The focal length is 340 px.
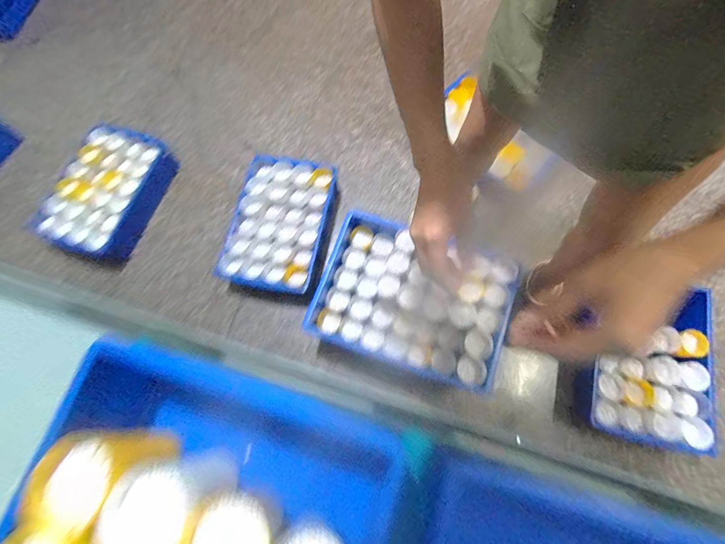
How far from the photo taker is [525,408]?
36.04 inches

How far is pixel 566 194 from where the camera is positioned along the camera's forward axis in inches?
41.80

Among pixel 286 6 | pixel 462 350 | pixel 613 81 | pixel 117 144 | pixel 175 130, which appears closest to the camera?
pixel 613 81

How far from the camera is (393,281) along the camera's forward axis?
867mm

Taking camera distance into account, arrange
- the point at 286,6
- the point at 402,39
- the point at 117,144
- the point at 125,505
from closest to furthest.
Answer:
the point at 125,505 < the point at 402,39 < the point at 117,144 < the point at 286,6

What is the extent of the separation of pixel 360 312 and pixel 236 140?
74.4cm

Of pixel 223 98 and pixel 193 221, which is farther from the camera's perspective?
pixel 223 98

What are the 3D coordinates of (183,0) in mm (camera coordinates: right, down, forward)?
(-681, -1035, 1312)

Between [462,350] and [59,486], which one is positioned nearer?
[59,486]

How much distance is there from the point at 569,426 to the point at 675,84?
811mm

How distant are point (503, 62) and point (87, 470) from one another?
661 mm

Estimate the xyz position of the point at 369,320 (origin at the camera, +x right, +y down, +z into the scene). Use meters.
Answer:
(0.019, 0.130, 0.913)

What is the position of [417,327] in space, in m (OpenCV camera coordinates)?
(0.144, 0.147, 0.905)

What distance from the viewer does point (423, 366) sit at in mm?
875

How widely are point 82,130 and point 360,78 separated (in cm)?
102.0

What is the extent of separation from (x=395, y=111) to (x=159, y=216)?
85.8 centimetres

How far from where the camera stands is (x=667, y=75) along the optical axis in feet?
1.27

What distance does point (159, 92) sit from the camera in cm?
122.9

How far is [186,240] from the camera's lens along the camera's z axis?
1.08 m

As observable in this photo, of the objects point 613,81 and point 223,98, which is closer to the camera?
point 613,81

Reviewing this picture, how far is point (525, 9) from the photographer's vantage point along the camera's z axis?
0.46 metres

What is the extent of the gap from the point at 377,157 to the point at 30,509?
1.10m

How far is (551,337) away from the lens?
0.92 metres
